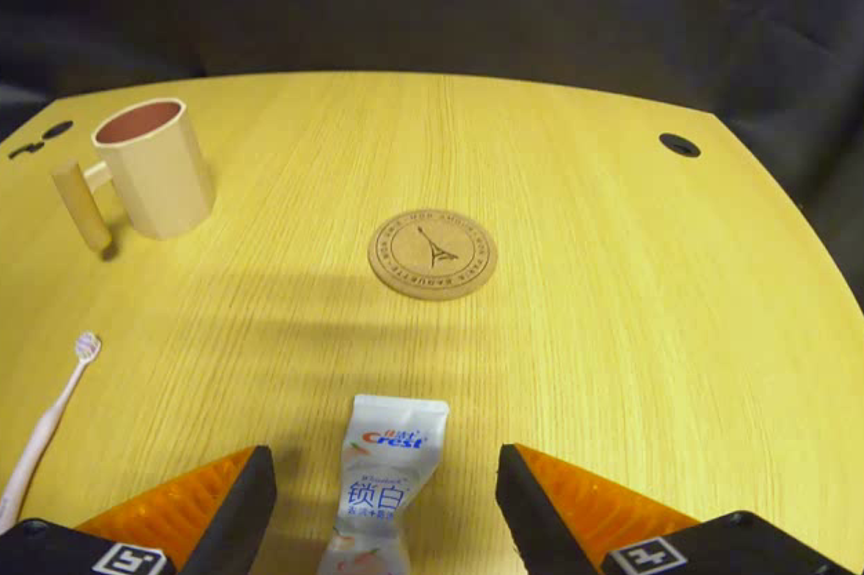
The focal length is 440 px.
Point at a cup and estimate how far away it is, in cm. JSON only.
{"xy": [146, 144], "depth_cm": 27.5}
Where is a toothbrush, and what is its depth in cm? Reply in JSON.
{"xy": [84, 344], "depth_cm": 25.1}
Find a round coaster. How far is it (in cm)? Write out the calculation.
Position in the image: (428, 243)
Edge pixels: (369, 255), (494, 255)
Apparent size = 494 - 369 = 125 px
Real size ≈ 9.2 cm
Depth = focal length × real size / apparent size = 440 × 9.2 / 125 = 32.4 cm
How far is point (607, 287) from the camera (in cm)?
29.4
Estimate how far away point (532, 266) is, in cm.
31.2
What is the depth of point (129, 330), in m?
0.274
